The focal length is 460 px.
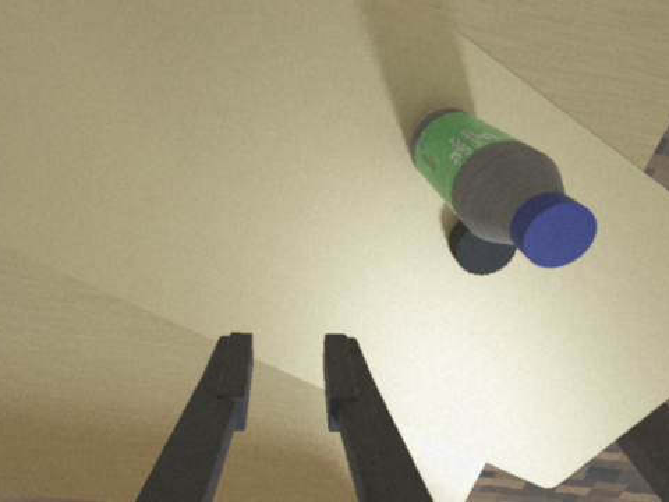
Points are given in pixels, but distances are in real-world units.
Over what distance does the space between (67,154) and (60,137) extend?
0.01m

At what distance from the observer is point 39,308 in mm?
358

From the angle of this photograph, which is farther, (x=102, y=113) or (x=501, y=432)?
(x=501, y=432)

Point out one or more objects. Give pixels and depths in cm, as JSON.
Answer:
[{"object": "bottle", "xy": [502, 187], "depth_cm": 21.7}, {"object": "cap", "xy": [478, 251], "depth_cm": 35.1}]

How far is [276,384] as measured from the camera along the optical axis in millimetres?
419

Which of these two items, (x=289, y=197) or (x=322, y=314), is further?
(x=322, y=314)

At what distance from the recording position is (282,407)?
43.3cm

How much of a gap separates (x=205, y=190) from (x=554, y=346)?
13.01 inches

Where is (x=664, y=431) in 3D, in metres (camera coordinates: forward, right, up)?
(1.499, 1.001, -0.553)

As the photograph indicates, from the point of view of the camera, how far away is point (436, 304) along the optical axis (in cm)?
39.3

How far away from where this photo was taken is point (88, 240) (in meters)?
0.33

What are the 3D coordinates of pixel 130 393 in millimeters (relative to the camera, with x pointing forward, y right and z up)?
(408, -188, -132)

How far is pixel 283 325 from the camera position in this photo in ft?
1.27

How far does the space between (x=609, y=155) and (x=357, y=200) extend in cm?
18.2

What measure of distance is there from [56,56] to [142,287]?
0.571 ft

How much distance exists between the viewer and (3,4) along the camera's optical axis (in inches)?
10.22

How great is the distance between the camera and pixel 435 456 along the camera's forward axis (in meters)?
0.48

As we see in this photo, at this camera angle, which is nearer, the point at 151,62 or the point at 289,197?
the point at 151,62
